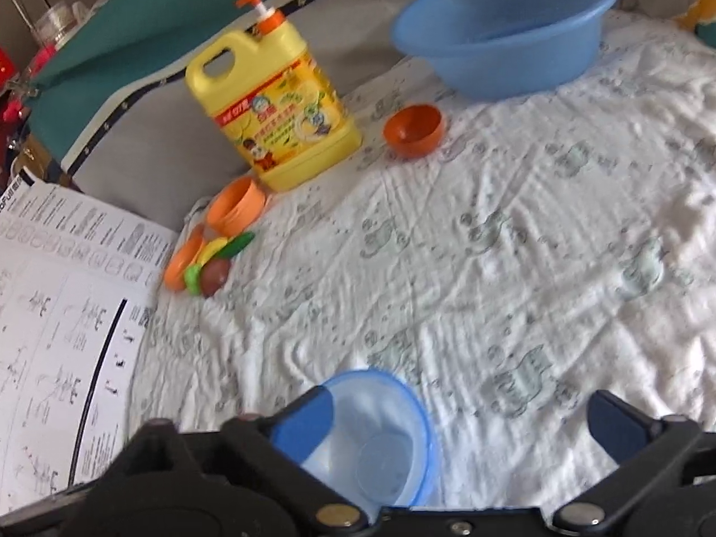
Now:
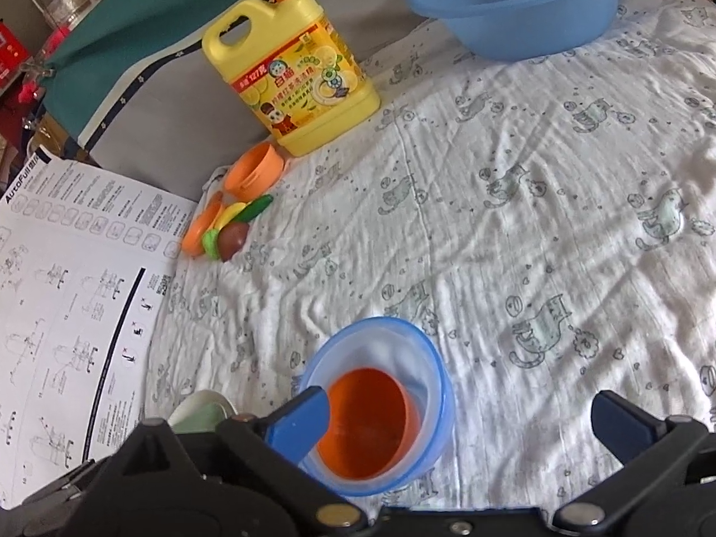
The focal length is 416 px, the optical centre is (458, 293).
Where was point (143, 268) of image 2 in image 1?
[125, 299]
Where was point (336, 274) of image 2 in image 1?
[319, 318]
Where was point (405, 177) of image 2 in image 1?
[387, 220]
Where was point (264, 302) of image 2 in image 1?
[247, 344]
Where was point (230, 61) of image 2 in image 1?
[213, 95]
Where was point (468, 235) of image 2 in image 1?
[450, 283]
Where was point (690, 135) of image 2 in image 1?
[670, 180]
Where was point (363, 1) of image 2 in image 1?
[346, 34]
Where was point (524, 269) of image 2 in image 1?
[505, 320]
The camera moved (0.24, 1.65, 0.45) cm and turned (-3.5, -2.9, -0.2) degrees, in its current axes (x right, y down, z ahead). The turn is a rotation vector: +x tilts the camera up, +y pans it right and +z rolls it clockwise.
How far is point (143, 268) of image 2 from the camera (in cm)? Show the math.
Same point in image 1: (125, 299)
Lens distortion: too large to triangulate
Depth by eye ≈ 56.9 cm
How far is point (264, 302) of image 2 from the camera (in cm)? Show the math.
Same point in image 1: (247, 344)
Lens distortion: too large to triangulate
Depth by eye ≈ 37.4 cm
